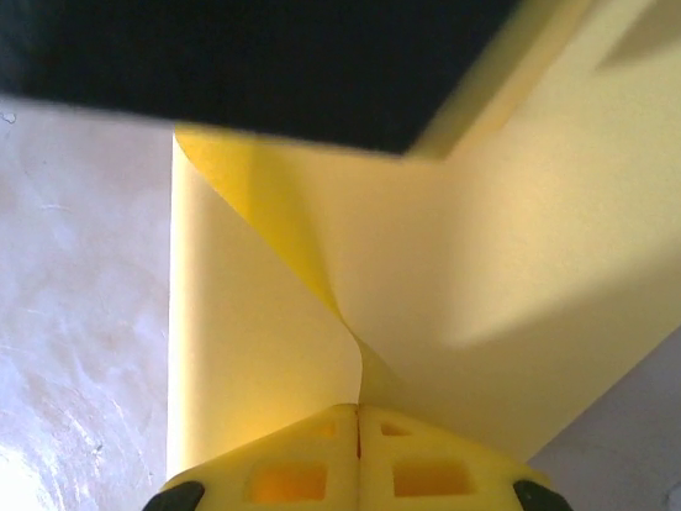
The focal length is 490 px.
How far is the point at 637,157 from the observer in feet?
0.258

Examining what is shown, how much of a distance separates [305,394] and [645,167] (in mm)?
76

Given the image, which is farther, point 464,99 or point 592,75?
point 592,75

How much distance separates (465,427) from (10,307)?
0.124 metres

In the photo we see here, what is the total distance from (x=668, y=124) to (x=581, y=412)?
5.0 centimetres

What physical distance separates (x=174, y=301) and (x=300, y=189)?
4.1 cm

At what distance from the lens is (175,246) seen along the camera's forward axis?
0.114 meters

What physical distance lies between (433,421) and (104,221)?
92 mm

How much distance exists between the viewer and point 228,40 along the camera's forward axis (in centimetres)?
3.5

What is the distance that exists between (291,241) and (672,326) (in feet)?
0.232

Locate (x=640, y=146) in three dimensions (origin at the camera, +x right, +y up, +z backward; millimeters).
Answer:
(50, 18, -79)

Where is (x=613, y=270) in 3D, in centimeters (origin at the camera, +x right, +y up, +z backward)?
(4.6, -0.3, -8.0)

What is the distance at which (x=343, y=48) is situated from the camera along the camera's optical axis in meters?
0.038

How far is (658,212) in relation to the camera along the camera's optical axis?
77 millimetres

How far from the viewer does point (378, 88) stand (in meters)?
0.041

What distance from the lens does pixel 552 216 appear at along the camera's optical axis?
84 mm

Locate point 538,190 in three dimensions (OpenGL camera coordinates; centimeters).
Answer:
(3.5, 1.1, -8.5)

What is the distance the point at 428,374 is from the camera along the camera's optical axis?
0.091 m

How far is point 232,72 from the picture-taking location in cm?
3.6

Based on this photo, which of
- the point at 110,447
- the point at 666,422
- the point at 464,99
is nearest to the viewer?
the point at 464,99

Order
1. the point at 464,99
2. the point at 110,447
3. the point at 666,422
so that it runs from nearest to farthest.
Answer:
the point at 464,99, the point at 666,422, the point at 110,447

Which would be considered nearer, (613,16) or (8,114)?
(613,16)

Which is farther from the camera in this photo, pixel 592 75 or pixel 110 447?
pixel 110 447
